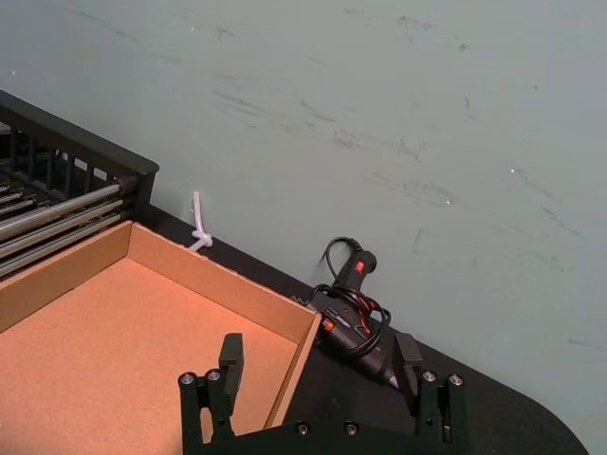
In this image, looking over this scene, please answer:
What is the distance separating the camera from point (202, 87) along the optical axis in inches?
15.73

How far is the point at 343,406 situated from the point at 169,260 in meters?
0.203

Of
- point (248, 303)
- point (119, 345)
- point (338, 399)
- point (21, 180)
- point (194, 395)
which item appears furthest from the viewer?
point (21, 180)

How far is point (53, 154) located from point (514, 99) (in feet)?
1.404

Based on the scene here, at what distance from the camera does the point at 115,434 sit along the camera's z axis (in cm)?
22.4

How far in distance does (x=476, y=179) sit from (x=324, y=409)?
249 mm

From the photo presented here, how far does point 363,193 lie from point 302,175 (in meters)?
0.069

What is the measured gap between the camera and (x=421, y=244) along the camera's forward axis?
39.3cm

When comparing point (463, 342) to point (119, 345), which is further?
point (463, 342)

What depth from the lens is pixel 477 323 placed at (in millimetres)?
405

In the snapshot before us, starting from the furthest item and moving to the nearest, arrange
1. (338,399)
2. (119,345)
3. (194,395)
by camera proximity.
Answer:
(338,399), (119,345), (194,395)

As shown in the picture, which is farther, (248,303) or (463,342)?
(463,342)

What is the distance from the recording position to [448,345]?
423mm

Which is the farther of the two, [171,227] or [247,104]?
[171,227]

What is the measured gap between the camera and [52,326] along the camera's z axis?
0.270 metres

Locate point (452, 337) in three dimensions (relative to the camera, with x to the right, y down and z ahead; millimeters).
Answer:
(166, 118, 418)

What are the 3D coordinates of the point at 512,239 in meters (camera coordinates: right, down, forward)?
(0.203, 0.006, 0.364)

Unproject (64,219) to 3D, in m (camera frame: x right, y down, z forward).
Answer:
(-0.183, -0.010, 0.280)

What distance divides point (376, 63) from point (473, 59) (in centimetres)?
8.4

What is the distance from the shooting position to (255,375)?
0.981 ft

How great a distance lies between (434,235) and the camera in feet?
1.264

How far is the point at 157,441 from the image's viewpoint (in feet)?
0.752

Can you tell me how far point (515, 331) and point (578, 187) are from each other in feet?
0.528
